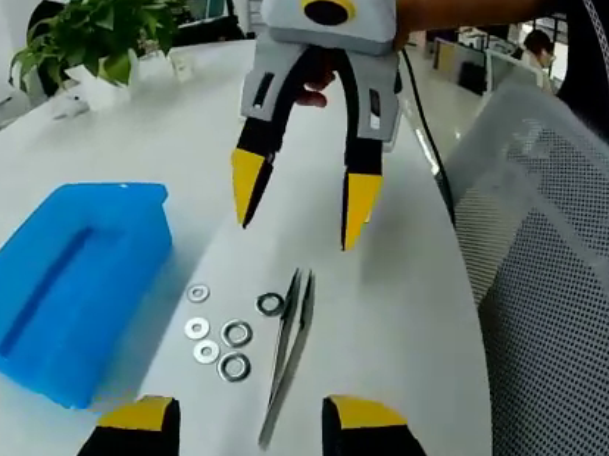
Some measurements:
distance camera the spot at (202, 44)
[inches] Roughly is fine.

57

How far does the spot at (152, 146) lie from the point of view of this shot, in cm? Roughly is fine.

39

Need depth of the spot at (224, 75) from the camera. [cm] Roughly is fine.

72

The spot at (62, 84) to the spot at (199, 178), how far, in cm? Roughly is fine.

51

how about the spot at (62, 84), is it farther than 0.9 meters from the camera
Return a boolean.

False

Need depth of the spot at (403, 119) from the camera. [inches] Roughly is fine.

19

